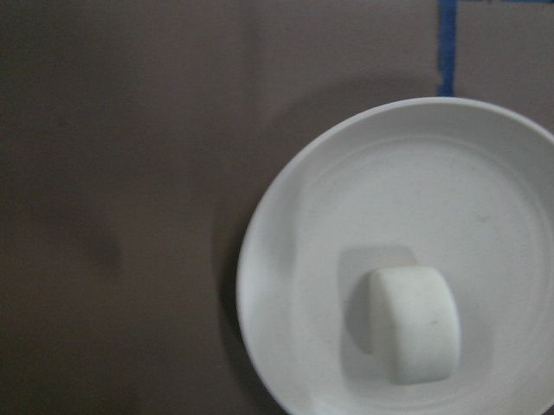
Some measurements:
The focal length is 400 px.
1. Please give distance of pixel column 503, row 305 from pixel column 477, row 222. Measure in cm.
About 5.3 cm, straight-line.
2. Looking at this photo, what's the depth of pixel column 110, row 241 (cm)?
About 22.1 cm from the camera.
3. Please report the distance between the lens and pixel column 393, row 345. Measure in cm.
Around 20.3 cm.
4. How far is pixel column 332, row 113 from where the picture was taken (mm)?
It's roughly 219 mm from the lens.
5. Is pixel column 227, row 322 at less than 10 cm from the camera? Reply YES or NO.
NO.
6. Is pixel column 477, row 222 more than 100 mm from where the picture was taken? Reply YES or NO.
YES.
